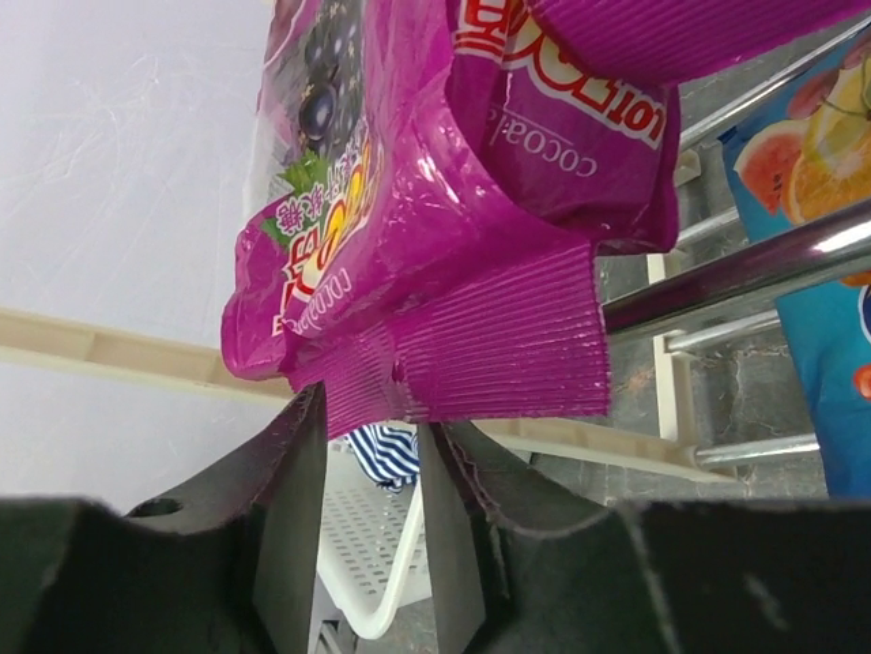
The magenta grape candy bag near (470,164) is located 0.080 m from the end effector's fingertips.
